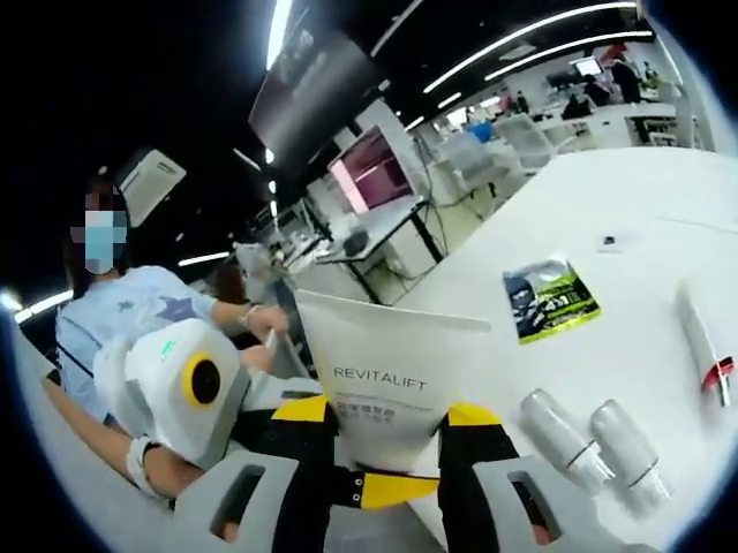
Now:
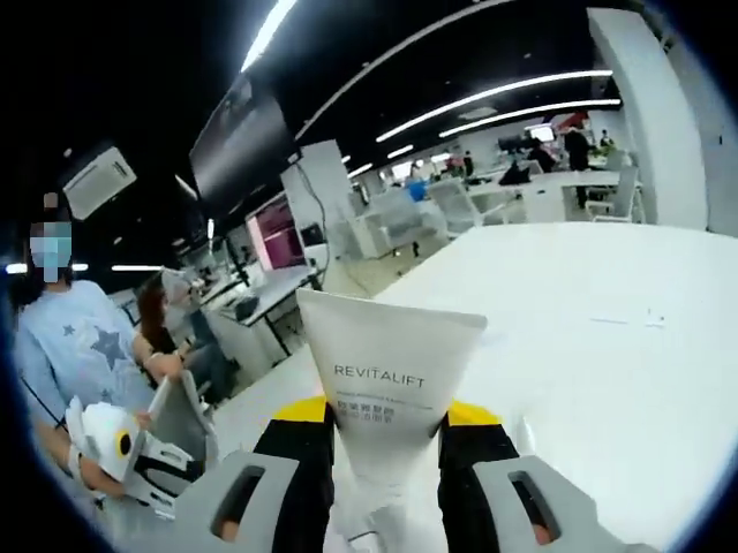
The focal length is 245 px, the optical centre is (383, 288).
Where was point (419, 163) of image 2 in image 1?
[471, 108]
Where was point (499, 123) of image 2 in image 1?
[541, 61]
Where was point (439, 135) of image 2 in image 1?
[485, 79]
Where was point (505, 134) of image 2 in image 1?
[550, 71]
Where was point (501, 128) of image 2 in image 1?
[543, 66]
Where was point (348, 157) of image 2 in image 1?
[400, 112]
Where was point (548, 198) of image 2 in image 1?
[613, 130]
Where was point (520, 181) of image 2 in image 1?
[582, 114]
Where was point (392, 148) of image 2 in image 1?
[441, 97]
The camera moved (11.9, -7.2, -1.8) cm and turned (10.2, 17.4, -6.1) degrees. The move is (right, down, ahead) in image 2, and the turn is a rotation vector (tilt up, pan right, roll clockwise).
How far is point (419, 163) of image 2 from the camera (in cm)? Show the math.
In image 1: (471, 108)
Lens distortion: too large to triangulate
Depth ≈ 482.7 cm
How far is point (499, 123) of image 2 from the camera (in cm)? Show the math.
In image 1: (541, 61)
Lens distortion: too large to triangulate
Depth ≈ 364.9 cm
